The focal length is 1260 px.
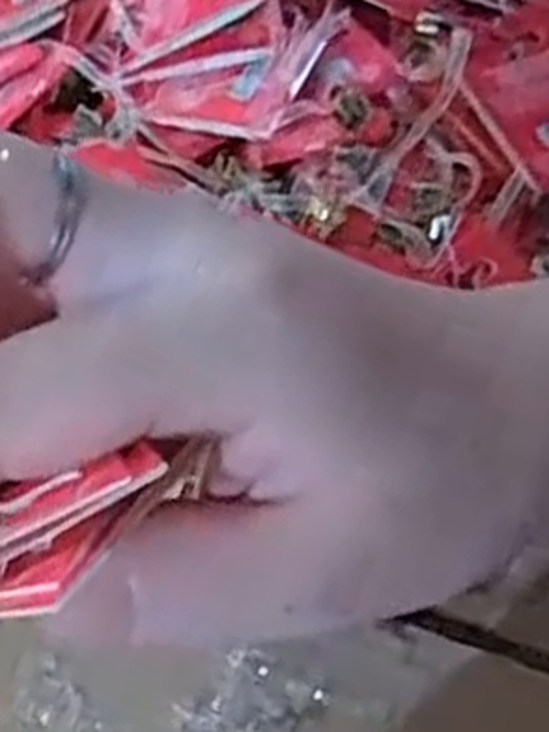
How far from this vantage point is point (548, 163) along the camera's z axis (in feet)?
1.251

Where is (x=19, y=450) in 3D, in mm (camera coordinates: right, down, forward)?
(-37, 12, 179)

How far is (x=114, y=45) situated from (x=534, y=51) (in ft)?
0.427

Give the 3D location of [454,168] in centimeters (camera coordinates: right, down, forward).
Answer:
(5.2, -5.7, 37.6)

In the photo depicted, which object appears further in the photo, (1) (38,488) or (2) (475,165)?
(2) (475,165)

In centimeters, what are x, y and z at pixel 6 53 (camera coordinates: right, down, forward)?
(-8.1, -9.4, 38.0)

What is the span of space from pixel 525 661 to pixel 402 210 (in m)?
0.131

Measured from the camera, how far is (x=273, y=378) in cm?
18.7

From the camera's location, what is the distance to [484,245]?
0.365m

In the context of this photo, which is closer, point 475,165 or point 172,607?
point 172,607

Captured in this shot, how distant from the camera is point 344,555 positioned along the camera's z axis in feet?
0.647

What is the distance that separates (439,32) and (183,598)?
10.31 inches

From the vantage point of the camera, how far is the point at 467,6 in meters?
0.411

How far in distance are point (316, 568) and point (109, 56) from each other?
0.750 ft

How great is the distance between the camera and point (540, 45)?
40.5cm

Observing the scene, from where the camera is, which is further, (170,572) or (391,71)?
(391,71)

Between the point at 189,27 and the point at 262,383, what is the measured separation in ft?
0.719

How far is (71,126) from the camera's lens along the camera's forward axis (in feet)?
1.242

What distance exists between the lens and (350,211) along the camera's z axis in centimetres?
36.5

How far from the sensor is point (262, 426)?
7.41 inches

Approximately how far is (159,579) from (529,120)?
0.240 meters
